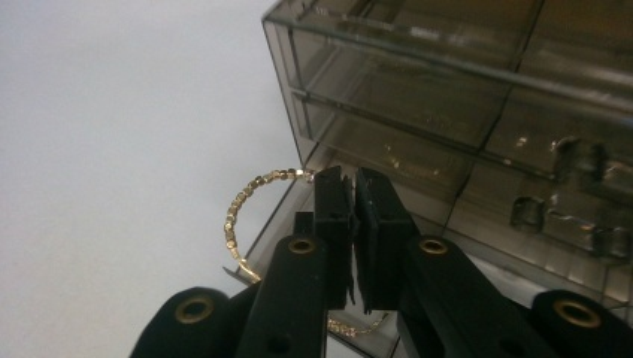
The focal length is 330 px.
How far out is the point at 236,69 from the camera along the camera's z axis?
0.26m

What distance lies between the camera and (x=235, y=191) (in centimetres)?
20.1

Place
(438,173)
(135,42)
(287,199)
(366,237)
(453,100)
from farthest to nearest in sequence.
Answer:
(135,42) > (287,199) > (438,173) > (453,100) > (366,237)

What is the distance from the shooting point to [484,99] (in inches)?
3.88

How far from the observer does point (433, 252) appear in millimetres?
67

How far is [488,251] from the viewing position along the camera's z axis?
15.9cm

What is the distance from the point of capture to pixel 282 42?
117mm

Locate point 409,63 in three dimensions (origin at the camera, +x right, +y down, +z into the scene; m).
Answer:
(0.029, -0.036, 0.100)

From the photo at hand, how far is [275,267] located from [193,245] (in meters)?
0.14

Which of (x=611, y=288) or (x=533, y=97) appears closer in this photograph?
(x=533, y=97)

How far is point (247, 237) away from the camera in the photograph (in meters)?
0.18

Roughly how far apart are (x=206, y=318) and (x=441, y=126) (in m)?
0.10

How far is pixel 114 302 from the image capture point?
0.17m

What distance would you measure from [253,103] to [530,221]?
18.7 centimetres

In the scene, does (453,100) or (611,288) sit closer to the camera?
(453,100)

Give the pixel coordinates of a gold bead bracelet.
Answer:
(244, 205)

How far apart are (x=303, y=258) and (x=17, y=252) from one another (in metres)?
0.23

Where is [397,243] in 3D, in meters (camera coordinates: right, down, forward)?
(0.019, 0.015, 0.074)
